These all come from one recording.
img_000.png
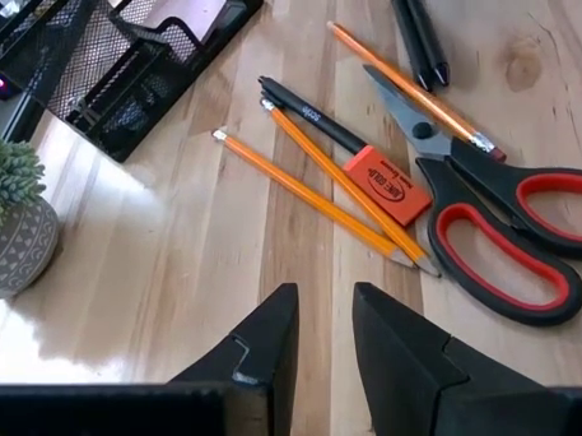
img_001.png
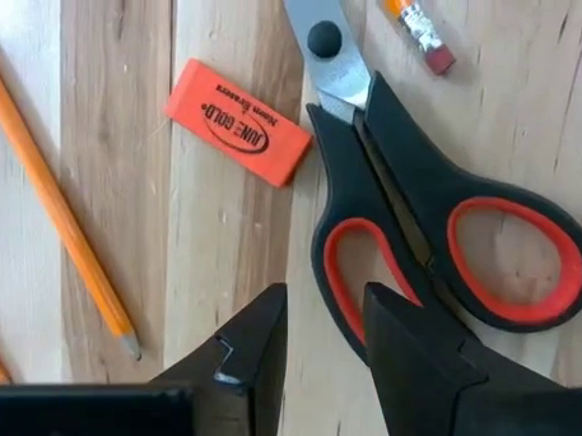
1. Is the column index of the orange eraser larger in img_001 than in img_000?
no
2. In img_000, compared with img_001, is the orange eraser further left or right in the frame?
right
